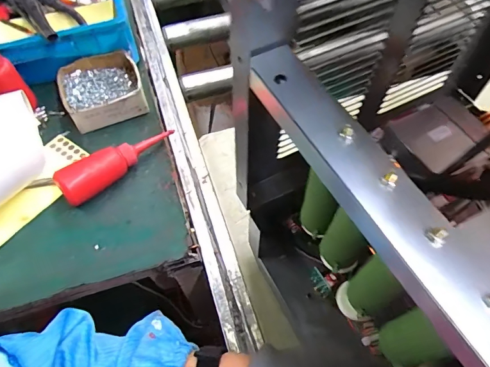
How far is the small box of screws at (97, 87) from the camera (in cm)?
55.7
